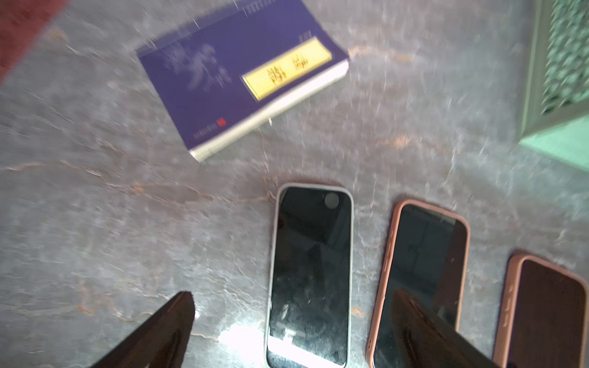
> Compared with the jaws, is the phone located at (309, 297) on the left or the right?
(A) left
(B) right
(B)
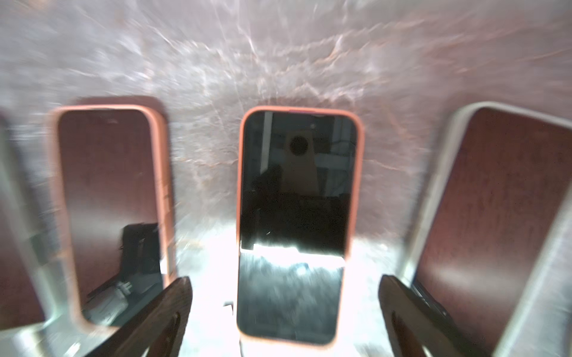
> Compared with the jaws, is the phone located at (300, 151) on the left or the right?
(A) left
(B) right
(B)
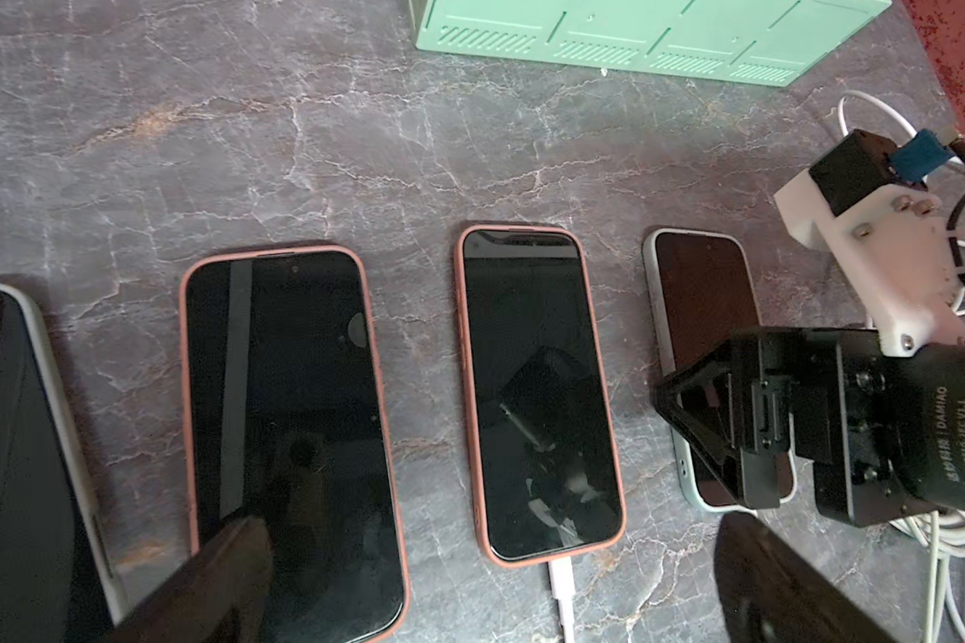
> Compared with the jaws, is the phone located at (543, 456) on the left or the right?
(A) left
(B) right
(B)
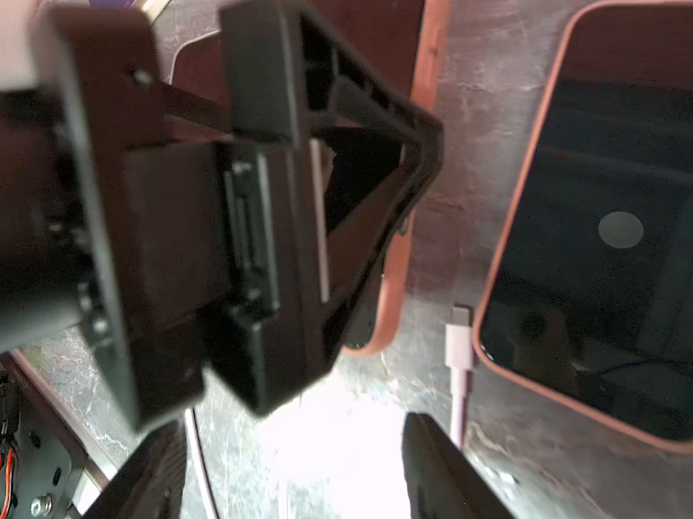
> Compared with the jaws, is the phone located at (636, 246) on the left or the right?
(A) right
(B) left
(A)
